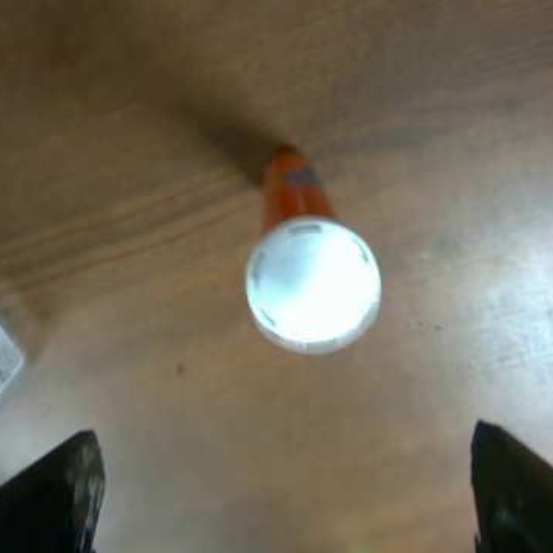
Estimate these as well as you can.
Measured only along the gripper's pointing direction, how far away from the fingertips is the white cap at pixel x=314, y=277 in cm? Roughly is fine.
4 centimeters

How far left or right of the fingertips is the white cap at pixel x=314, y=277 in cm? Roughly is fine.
1 centimeter right

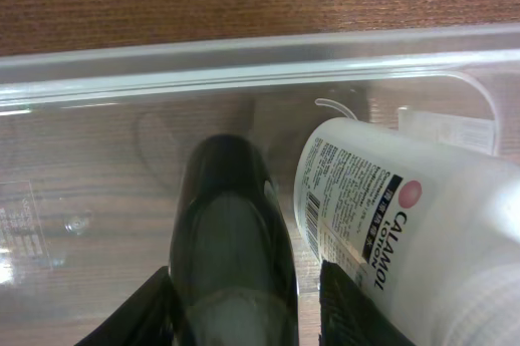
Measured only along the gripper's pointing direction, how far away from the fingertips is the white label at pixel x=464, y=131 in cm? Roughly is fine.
8 centimeters

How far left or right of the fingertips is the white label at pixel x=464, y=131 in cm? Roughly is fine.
11 centimeters right

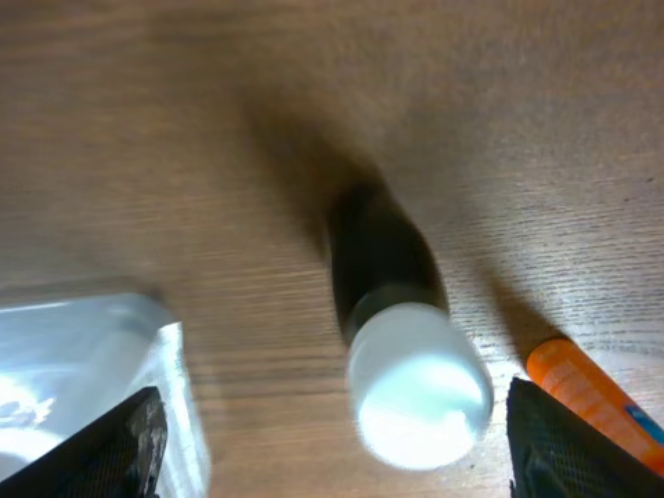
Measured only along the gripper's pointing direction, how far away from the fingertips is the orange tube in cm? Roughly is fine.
8 centimeters

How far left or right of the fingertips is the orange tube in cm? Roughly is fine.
11 centimeters right

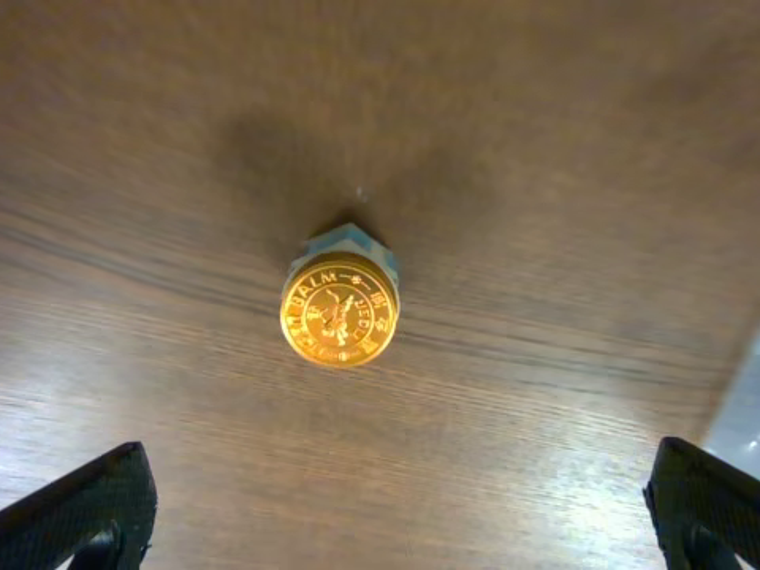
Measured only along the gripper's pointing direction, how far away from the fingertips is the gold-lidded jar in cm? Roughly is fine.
8 centimeters

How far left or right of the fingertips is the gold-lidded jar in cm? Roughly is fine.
2 centimeters left

